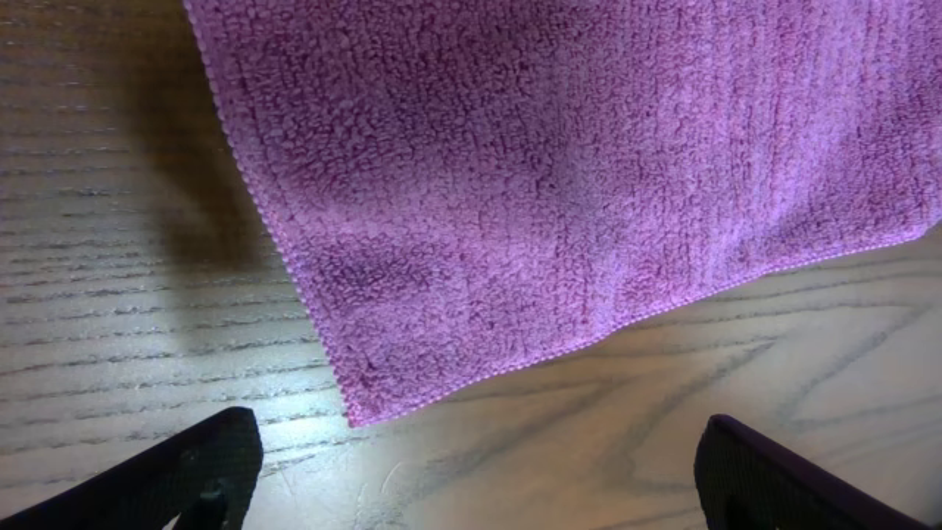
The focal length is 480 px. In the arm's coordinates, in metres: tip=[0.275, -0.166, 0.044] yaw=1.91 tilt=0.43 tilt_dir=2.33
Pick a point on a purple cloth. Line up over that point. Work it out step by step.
Purple cloth: at (535, 167)
Spot straight below the gripper: (406, 336)
Offset right in the picture: about 0.038 m
Offset up in the picture: about 0.048 m
Picture right, in the arm's axes = (cos(yaw), sin(yaw)) = (cos(1.91), sin(1.91)) = (-0.333, 0.943)
Picture up, in the arm's axes = (-sin(yaw), cos(yaw)) = (-0.943, -0.333)
Move = offset right * picture right + offset up * picture up = 0.038 * (-0.333, 0.943) + 0.048 * (-0.943, -0.333) = (-0.058, 0.020) m
New position = tip + move = (0.275, -0.166) + (-0.058, 0.020) = (0.217, -0.146) m
Distance to move = sqrt((-0.058)^2 + 0.020^2) = 0.061 m
Lined up before the move (within 0.02 m)? 0.061 >= 0.02, so no
